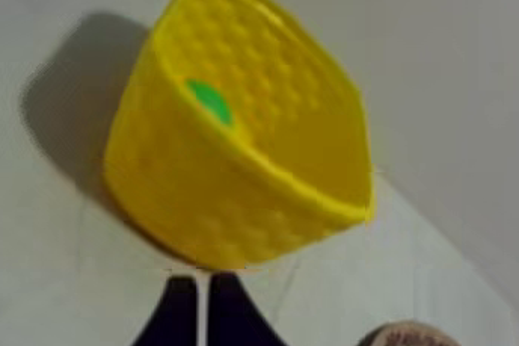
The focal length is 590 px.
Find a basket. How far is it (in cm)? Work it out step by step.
Location: (240, 191)
Edge pixels: (135, 69), (370, 216)
Size in pixels = √((370 - 135)² + (216 - 69)²) = 277 px
Physical size ≈ 17.5 cm
Distance = focal length × physical size / size in pixels = 590 × 17.5 / 277 = 37.3 cm
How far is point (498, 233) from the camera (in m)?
0.72
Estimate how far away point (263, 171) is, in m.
0.33
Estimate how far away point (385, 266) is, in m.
0.59
